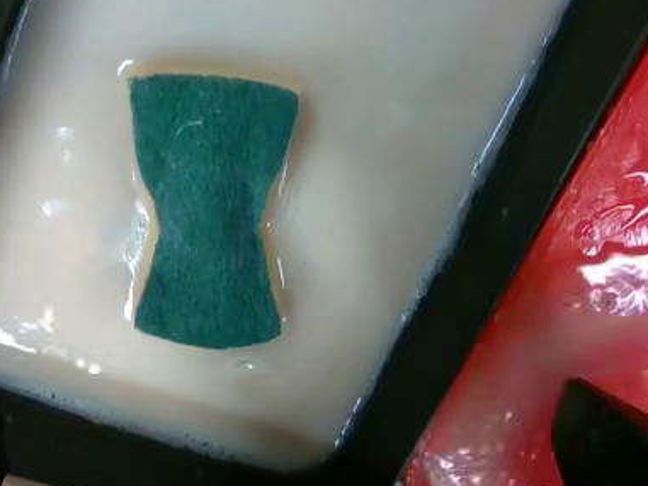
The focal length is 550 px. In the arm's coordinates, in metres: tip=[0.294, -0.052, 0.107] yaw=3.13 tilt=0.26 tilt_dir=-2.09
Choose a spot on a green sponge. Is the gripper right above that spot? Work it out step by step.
Green sponge: at (215, 209)
Spot straight below the gripper: (240, 248)
Gap right in the image ≈ -0.009 m
Gap up in the image ≈ 0.015 m
Image right, in the arm's axes = (cos(yaw), sin(yaw)) = (cos(3.13), sin(3.13)) = (-1.000, 0.012)
Image up, in the arm's axes = (-sin(yaw), cos(yaw)) = (-0.012, -1.000)
Move = gap right · image right + gap up · image up = -0.009 · (-1.000, 0.012) + 0.015 · (-0.012, -1.000) = (0.009, -0.015) m
Target = tip + move = (0.294, -0.052) + (0.009, -0.015) = (0.303, -0.067) m
Length of the move = √(0.009² + (-0.015)²) = 0.017 m
Lined up (within 0.02 m)? 0.017 < 0.02, so yes
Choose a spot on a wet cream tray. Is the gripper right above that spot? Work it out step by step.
Wet cream tray: at (449, 46)
Spot straight below the gripper: (240, 248)
Gap right in the image ≈ 0.075 m
Gap up in the image ≈ 0.070 m
Image right, in the arm's axes = (cos(yaw), sin(yaw)) = (cos(3.13), sin(3.13)) = (-1.000, 0.012)
Image up, in the arm's axes = (-sin(yaw), cos(yaw)) = (-0.012, -1.000)
Move = gap right · image right + gap up · image up = 0.075 · (-1.000, 0.012) + 0.070 · (-0.012, -1.000) = (-0.076, -0.069) m
Target = tip + move = (0.294, -0.052) + (-0.076, -0.069) = (0.218, -0.121) m
Length of the move = √((-0.076)² + (-0.069)²) = 0.103 m
Lined up (within 0.02 m)? 0.103 ≥ 0.02, so no
